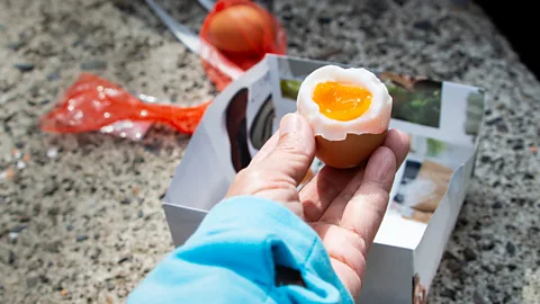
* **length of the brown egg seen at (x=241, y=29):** 5 cm
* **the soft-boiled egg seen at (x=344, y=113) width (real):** 4 cm
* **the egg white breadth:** 5 cm
